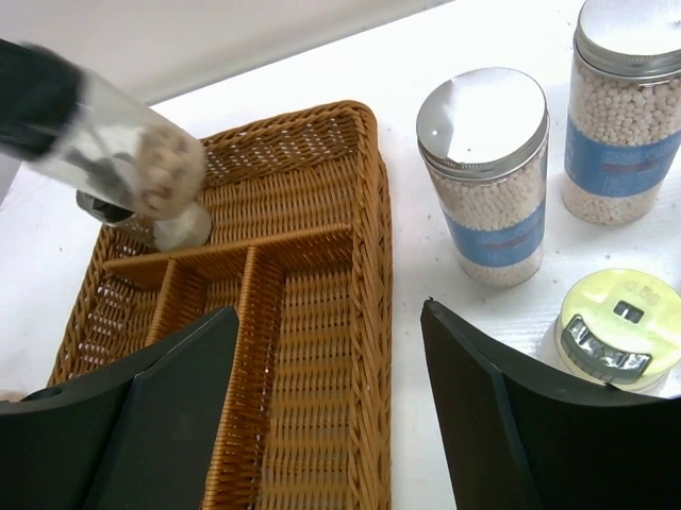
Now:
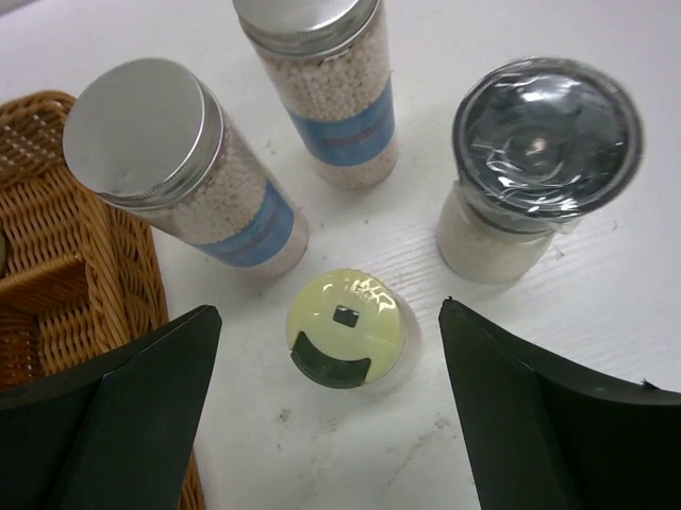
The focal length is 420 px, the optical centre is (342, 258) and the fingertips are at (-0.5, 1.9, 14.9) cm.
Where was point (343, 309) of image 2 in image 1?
[626, 305]
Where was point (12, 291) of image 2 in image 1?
[288, 243]
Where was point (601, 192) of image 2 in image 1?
out of view
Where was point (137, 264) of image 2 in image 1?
[381, 247]
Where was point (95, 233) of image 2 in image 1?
[368, 210]
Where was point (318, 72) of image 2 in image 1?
[639, 95]
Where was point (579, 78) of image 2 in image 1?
out of view
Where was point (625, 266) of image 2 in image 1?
out of view
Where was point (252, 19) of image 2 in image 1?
[592, 40]
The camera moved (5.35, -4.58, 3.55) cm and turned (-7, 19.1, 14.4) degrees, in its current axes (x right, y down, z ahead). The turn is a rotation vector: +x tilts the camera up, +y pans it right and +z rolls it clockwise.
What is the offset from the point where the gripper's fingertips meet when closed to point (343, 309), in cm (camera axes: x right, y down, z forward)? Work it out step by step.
Match in image 1: (626, 305)
Lens distortion: small
Corrected for the turn = (626, 305) rotated by (7, -19.1, -14.4) degrees = (452, 205)
Disparity in x = 452 − 343 = 109 px
Pixels from centre = 452 − 342 = 110 px
Depth = (focal length × move right − pixels from centre × move ahead) ÷ disparity = (420 × 5.35 − 110 × 3.55) ÷ 109 = (2247 − 390.5) ÷ 109 = 1856.5 ÷ 109 = 17.0 cm
Right of the camera = (x − centre x) × depth ÷ focal length = (343 − 342) × 17.0 ÷ 420 = 0.0 cm
Down from the camera = (y − centre y) × depth ÷ focal length = (309 − 258) × 17.0 ÷ 420 = 2.1 cm
From the fingertips = (right, down, depth) − fingertips = (0.0, 2.1, 17.0) − (-0.5, 1.9, 14.9) = (0.5, 0.2, 2.1) cm
If I closed now, would that point be between the fingertips? maybe
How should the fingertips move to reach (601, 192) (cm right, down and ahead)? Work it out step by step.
Match in image 1: out of view, so can't triangulate
Depth by eye ≈ 13.7 cm
Right of the camera ≈ 8.6 cm
Down from the camera ≈ -2.2 cm
From the fingertips = (right, down, depth) − fingertips = (8.6, -2.2, 13.7) − (-0.5, 1.9, 14.9) = (9.1, -4.1, -1.2) cm
If I closed now, would that point be between the fingertips? no
